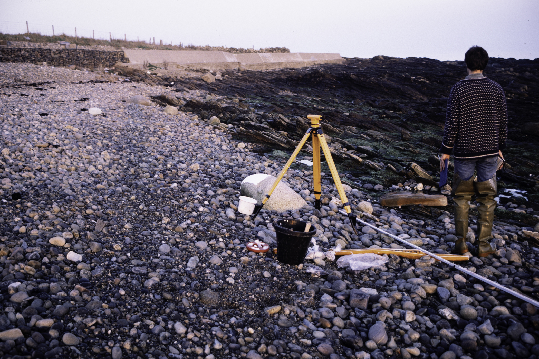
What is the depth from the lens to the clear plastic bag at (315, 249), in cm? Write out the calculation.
Opposite edges: (312, 237), (312, 259)
Physical size across the view ~ 26.0 cm
Size in pixels = 259 - 237 = 22 px
Focal length ~ 330 px
Distance from the camera = focal length * physical size / size in pixels = 330 * 26.0 / 22 = 390.0 cm
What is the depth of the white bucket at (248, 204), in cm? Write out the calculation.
Opposite edges: (239, 197), (257, 202)
Physical size across the view ~ 30.0 cm
Size in pixels = sqrt((257 - 239)**2 + (202 - 197)**2) = 19 px
Distance from the camera = focal length * physical size / size in pixels = 330 * 30.0 / 19 = 521.1 cm
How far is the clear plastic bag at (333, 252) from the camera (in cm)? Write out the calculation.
Opposite edges: (325, 255), (341, 246)
Physical size across the view ~ 23.7 cm
Size in pixels = sqrt((341 - 325)**2 + (255 - 246)**2) = 18 px
Distance from the camera = focal length * physical size / size in pixels = 330 * 23.7 / 18 = 434.5 cm
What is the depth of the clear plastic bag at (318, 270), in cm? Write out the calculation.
Opposite edges: (306, 267), (328, 274)
Physical size across the view ~ 26.4 cm
Size in pixels = sqrt((328 - 306)**2 + (274 - 267)**2) = 23 px
Distance from the camera = focal length * physical size / size in pixels = 330 * 26.4 / 23 = 378.8 cm
